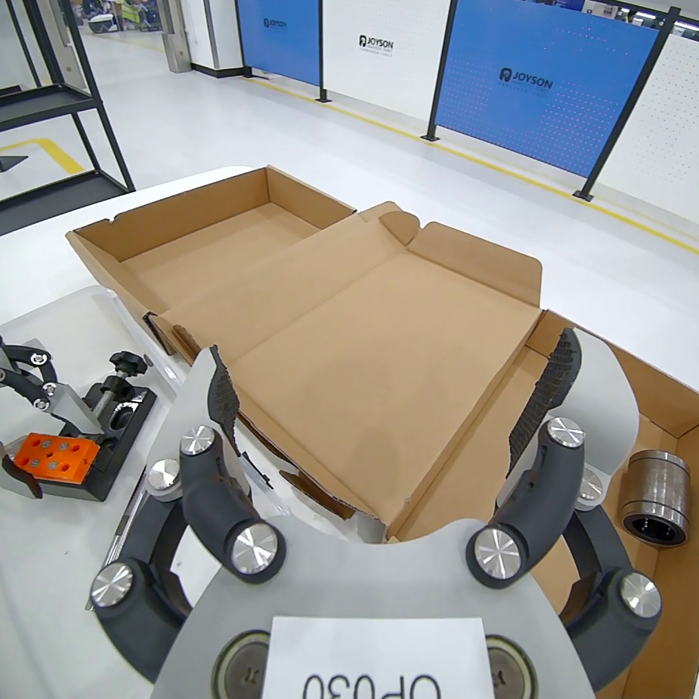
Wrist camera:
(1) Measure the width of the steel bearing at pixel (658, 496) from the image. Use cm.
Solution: 5.8 centimetres
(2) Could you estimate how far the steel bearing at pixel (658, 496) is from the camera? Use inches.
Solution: 10.7 inches
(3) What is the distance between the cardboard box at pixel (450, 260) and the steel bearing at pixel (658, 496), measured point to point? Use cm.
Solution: 32.9 centimetres
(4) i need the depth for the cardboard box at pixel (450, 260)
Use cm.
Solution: 44.3 centimetres
